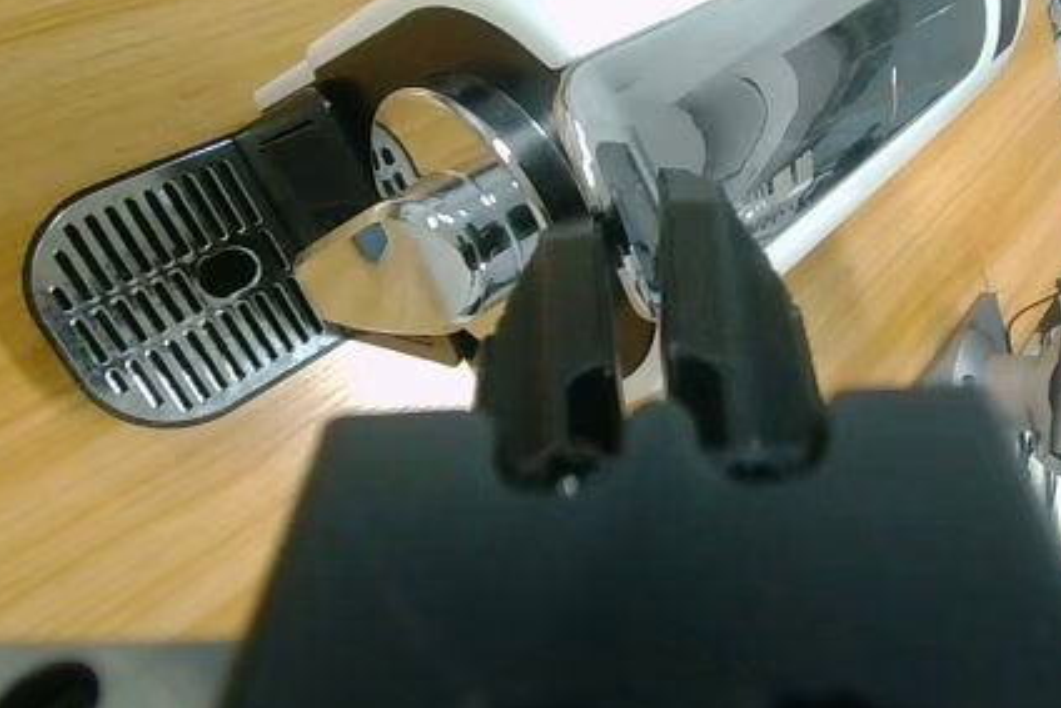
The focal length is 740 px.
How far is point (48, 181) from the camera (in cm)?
24.7
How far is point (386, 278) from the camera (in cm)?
15.0
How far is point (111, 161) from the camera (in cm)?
25.9
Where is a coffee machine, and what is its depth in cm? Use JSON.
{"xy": [769, 36], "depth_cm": 16.5}
